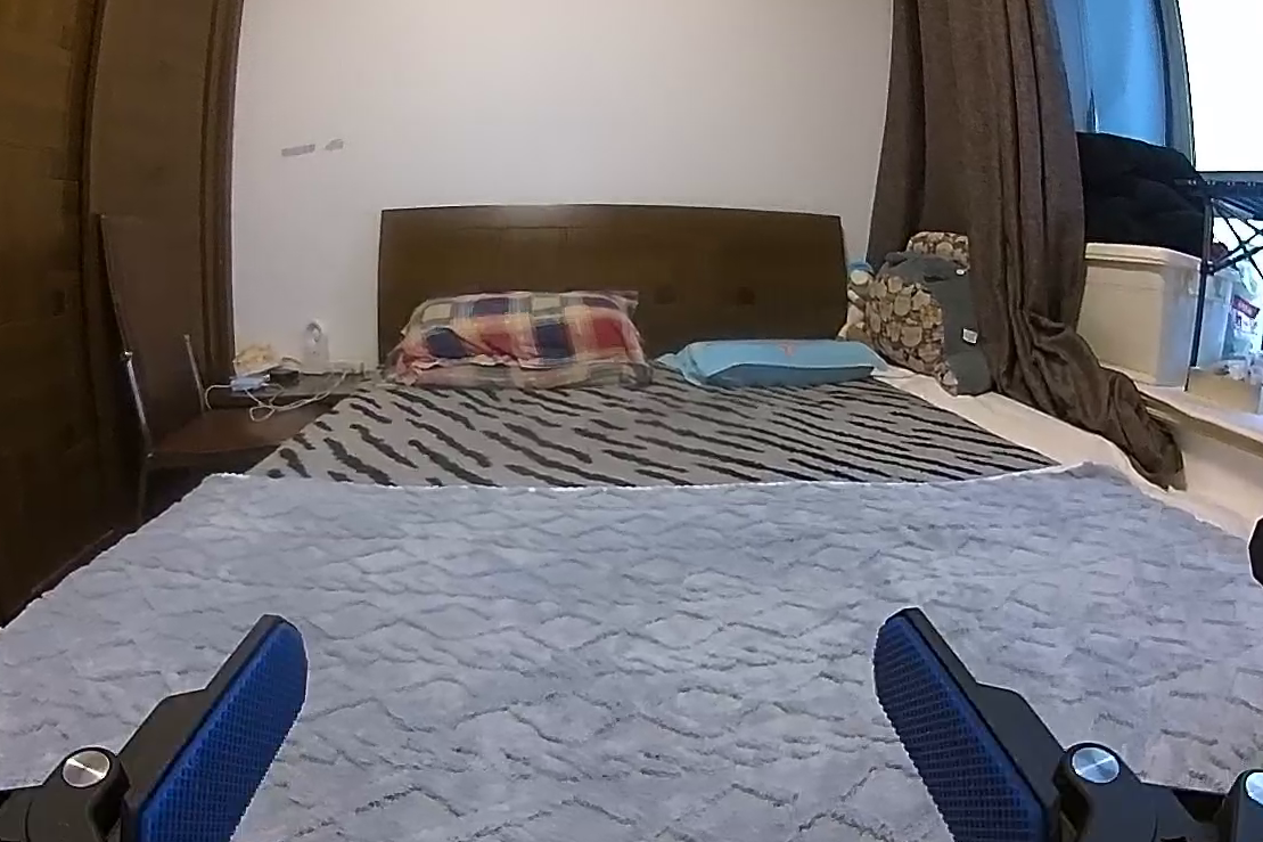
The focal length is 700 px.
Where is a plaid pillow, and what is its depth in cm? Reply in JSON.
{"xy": [514, 338], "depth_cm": 178.1}
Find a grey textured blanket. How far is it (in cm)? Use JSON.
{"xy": [590, 822], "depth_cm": 36.6}
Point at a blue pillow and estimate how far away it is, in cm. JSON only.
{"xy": [710, 364], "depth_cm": 181.3}
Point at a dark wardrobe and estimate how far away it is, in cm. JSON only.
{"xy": [78, 91], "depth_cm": 118.7}
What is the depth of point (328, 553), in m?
0.733
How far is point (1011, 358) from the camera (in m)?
1.577
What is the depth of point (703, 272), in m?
2.134
